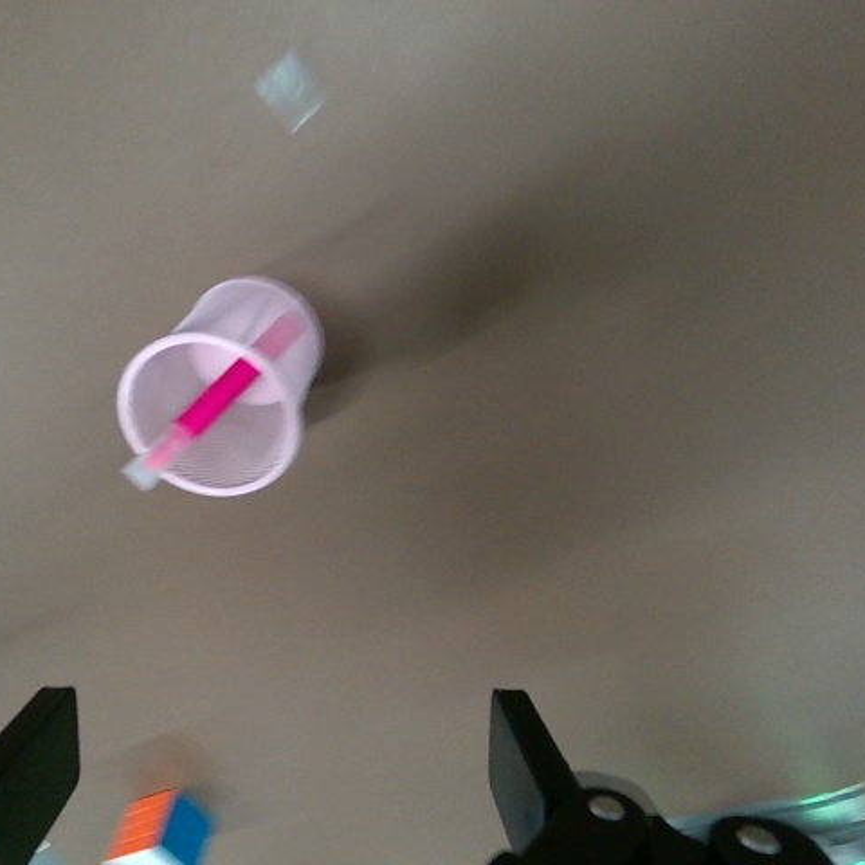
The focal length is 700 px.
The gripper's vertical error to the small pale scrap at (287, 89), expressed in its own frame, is 0.218 m up.
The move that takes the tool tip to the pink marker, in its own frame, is 0.082 m left, 0.031 m up and 0.189 m forward.
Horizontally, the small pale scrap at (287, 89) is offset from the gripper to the left.
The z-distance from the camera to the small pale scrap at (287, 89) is 0.341 m.
